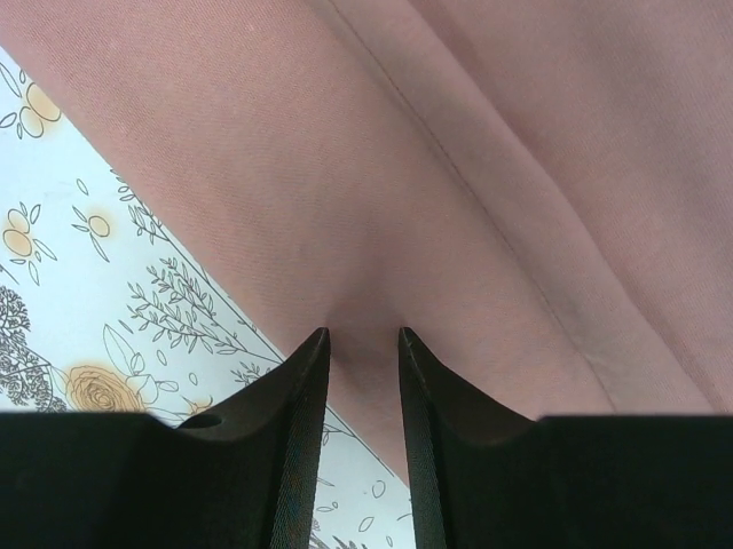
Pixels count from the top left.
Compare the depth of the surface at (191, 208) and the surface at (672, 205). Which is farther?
the surface at (191, 208)

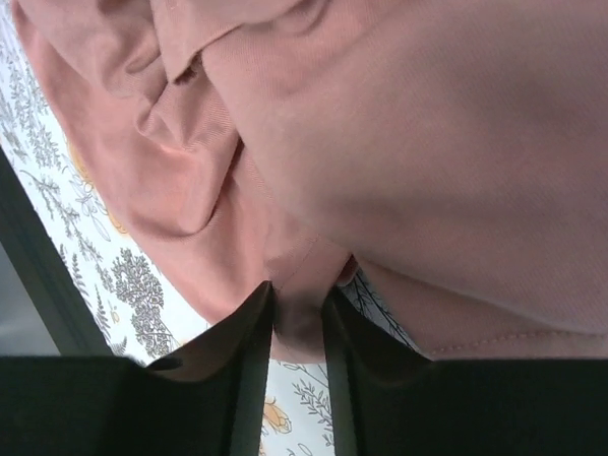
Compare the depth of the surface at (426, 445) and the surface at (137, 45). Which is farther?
the surface at (137, 45)

